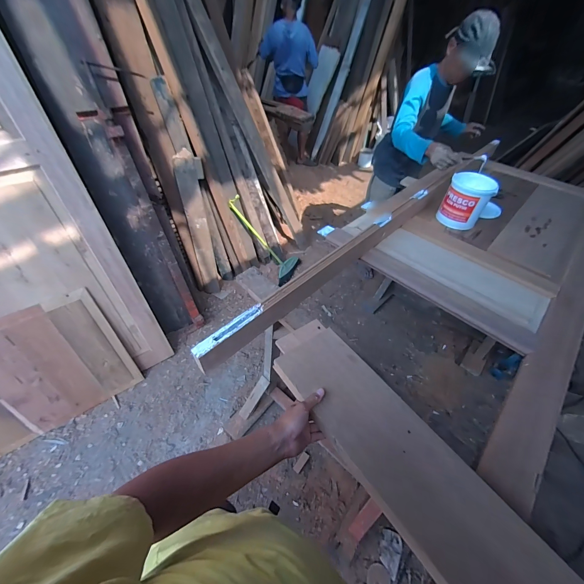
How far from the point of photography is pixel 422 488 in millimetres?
503

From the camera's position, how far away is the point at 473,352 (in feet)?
5.752

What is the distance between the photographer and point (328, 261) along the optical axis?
0.909m

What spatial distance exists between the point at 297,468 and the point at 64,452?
3.681ft

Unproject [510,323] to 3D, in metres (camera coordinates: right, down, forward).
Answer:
(0.733, 0.105, 0.906)

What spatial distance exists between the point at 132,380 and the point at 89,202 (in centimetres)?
93.6

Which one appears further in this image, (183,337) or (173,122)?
(183,337)

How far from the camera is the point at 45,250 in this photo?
1.106 meters

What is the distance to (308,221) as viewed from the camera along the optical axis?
107.70 inches

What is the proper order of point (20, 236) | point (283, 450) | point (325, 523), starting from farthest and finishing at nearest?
point (325, 523) > point (20, 236) > point (283, 450)

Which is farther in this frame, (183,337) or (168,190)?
(183,337)

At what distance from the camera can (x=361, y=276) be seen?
2.224 metres

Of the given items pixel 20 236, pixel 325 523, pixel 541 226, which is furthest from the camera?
pixel 541 226

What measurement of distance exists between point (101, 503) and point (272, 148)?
2.410 metres

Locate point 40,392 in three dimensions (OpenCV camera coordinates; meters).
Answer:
(-1.177, 0.470, 1.265)

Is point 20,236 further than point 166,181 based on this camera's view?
No

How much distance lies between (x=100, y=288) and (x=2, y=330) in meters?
0.377

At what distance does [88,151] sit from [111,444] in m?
1.366

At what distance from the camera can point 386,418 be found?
0.591m

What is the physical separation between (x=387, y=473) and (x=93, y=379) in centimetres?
149.5

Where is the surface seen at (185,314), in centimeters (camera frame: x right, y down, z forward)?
(-67.8, 14.2, 172.3)

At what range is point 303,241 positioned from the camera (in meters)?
2.391

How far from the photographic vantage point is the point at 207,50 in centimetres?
143.1
